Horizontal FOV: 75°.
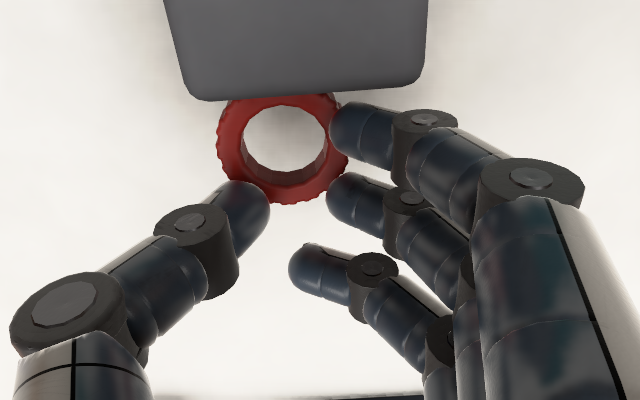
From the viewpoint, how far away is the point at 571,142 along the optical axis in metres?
0.176

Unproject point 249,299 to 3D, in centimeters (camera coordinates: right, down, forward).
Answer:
(-3.8, 5.3, 22.4)

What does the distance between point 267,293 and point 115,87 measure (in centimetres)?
12.2

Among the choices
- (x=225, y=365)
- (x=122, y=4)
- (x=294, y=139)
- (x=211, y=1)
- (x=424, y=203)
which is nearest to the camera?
(x=211, y=1)

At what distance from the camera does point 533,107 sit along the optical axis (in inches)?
6.58

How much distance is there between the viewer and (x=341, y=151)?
12.0 cm

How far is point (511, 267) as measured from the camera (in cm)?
6.0

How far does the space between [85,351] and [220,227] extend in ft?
0.137

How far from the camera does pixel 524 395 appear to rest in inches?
1.77

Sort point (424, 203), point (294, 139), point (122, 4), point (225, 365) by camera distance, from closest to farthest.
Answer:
point (424, 203)
point (122, 4)
point (294, 139)
point (225, 365)

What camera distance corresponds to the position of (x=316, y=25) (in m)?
0.093

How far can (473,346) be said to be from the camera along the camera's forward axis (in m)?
0.077

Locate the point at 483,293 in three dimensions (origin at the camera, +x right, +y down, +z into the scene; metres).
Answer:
(0.024, 0.014, 0.062)

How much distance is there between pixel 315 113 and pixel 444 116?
3.9 centimetres

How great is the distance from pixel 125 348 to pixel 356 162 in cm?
11.6

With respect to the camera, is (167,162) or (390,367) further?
(390,367)

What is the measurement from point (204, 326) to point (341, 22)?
0.633 feet

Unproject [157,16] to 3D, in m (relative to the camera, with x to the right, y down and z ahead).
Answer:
(-0.057, -0.064, 0.147)

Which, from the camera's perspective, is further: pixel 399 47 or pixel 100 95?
pixel 100 95

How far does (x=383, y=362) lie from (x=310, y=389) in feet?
0.171

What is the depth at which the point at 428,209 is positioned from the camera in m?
0.111

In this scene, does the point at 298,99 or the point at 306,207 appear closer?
the point at 298,99

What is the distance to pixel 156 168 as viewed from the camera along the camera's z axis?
0.589ft
